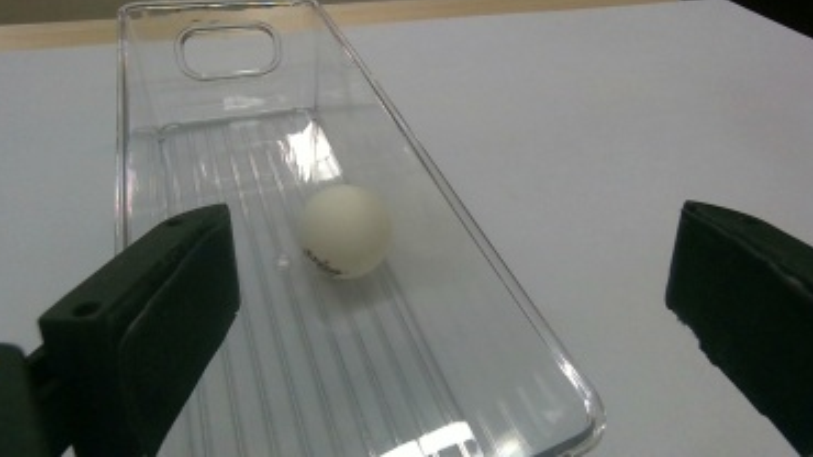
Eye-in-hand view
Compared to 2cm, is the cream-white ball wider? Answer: yes
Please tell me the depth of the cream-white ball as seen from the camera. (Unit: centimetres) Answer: ~19.4cm
